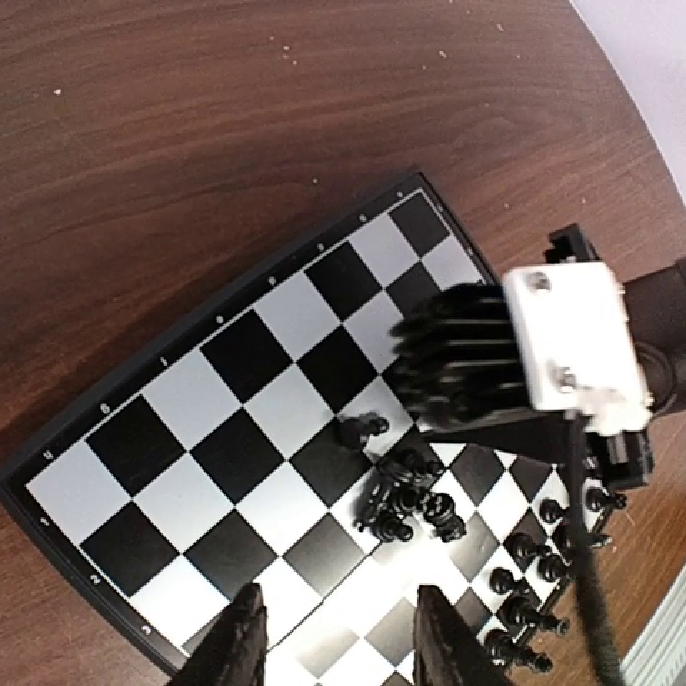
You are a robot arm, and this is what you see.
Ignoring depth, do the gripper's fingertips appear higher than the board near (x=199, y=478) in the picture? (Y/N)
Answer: N.
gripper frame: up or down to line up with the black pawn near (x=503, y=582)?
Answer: down
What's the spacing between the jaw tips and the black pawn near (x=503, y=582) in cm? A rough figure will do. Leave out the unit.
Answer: 20
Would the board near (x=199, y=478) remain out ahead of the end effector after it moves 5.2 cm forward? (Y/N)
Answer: Y.
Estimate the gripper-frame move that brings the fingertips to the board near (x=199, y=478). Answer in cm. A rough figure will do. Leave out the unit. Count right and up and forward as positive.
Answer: -6, -4, 9
